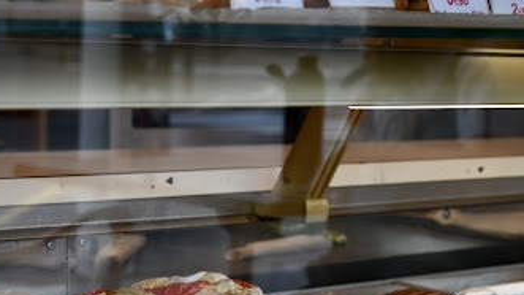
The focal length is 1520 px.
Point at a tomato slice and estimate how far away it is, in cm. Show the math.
Pixel: (178, 291)
Edges: (151, 292), (209, 284)
Apparent size = sqrt((209 - 151)^2 + (292 - 284)^2) = 59 px
Actual size ≈ 5.5 cm
Distance = focal length * actual size / apparent size = 1520 * 5.5 / 59 = 141.7 cm
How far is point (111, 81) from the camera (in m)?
1.161
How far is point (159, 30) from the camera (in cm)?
112.8
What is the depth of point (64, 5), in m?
1.059
